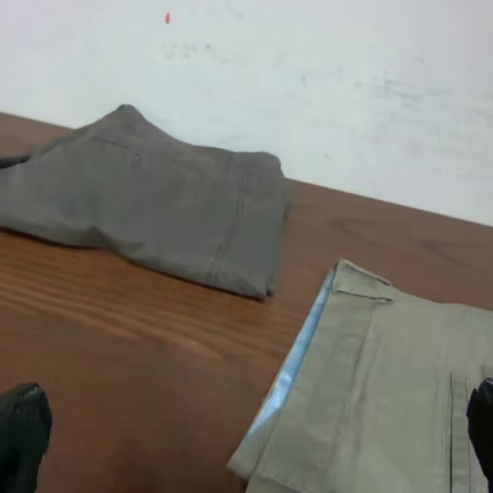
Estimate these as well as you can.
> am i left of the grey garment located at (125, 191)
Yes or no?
No.
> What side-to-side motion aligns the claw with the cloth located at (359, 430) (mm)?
65 millimetres to the right to line up with the cloth located at (359, 430).
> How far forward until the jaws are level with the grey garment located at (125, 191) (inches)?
It's 12.8 inches.
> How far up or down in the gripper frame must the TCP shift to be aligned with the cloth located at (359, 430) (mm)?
The TCP, moving up or down in the gripper's frame to center on the cloth located at (359, 430), needs to go 164 millimetres down.
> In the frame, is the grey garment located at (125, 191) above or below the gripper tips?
In the frame, the grey garment located at (125, 191) is above the gripper tips.
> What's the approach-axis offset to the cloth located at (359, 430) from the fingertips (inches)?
That'd be 5.4 inches.
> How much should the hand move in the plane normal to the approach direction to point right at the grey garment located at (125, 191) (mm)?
Aligning the claw with the grey garment located at (125, 191) in the tool frame takes 126 millimetres to the left and 63 millimetres down.
